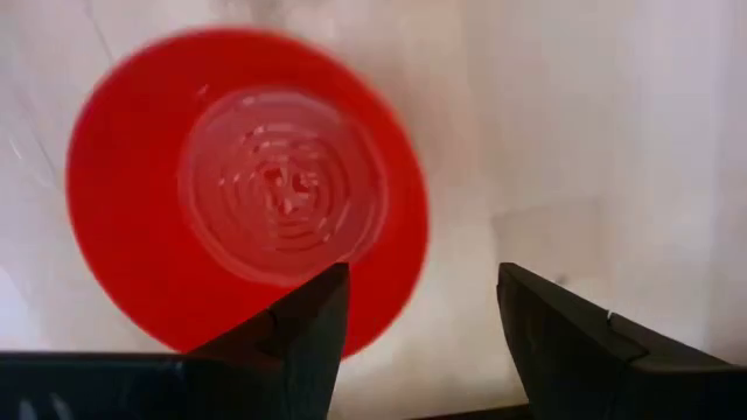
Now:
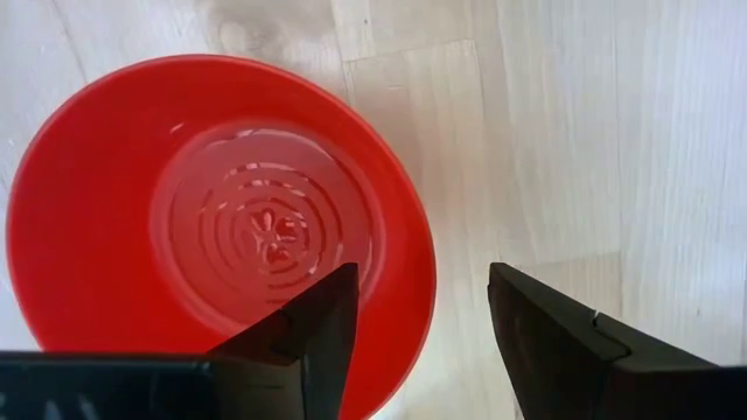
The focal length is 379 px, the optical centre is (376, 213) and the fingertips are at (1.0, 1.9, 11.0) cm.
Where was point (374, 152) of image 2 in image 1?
[380, 119]
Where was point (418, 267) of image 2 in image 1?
[416, 222]
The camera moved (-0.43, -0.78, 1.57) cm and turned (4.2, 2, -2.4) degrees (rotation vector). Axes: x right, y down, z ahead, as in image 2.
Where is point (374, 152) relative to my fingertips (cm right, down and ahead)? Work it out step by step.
Same point in image 1: (380, 119)
Lens distortion: small
With the camera's turn undone = (380, 119) rotated by (-4.2, -2, 2.4) degrees = (370, 148)
Parallax in x = 370 - 374 = -4 px, too small to triangulate
Estimated depth ≈ 13.0 cm
Right of the camera = (x - centre x) · depth / focal length = (374 - 376) · 13.0 / 379 = -0.1 cm
Down from the camera = (y - centre y) · depth / focal length = (152 - 213) · 13.0 / 379 = -2.1 cm
Offset = (right, down, depth) - fingertips = (-0.1, -2.1, 13.0) - (1.0, 1.9, 11.0) = (-1.1, -4.0, 2.0) cm
Between the fingers? no
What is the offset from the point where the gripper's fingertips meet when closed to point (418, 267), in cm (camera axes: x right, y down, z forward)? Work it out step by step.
Same point in image 1: (416, 222)
Lens distortion: small
With the camera's turn undone = (416, 222) rotated by (-4.2, -2, 2.4) degrees = (402, 251)
Parallax in x = 402 - 418 = -16 px
Pixels from centre = 402 - 376 = 26 px
Depth = (focal length · move right - pixels from centre · move ahead) / parallax = (379 · (-0.43) - 26 · 1.57) / (-16) = (-162.97 - 40.82) / (-16) = -203.79 / (-16) = 12.7 cm
Right of the camera = (x - centre x) · depth / focal length = (418 - 376) · 12.7 / 379 = 1.4 cm
Down from the camera = (y - centre y) · depth / focal length = (267 - 213) · 12.7 / 379 = 1.8 cm
Offset = (right, down, depth) - fingertips = (1.4, 1.8, 12.7) - (1.0, 1.9, 11.0) = (0.4, -0.1, 1.7) cm
Between the fingers? no
